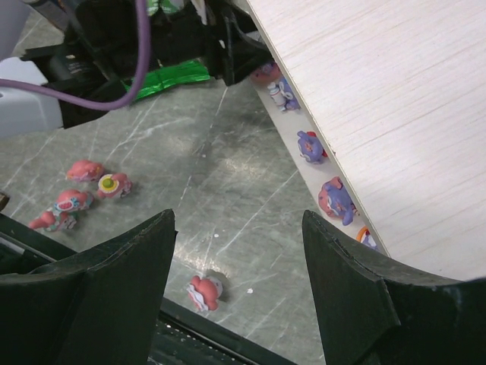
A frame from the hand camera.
Left/right offset of the purple toy at (335,199) with respect to the end effector in meters?
It's 0.111 m right.
Does the TCP fall short of the purple toy at (335,199) after 0.057 m along its heading? Return a boolean.
true
Must the jaws be moved left so they line up with the pink toy at (115,185)? Return a boolean.
true
I need the distance between the fingertips and the pink-and-white toy at (205,290). (Unit: meters)
0.343 m.
Estimate the distance between the camera and the pink toy at (115,185). (Unit: meters)
Close to 0.507 m.
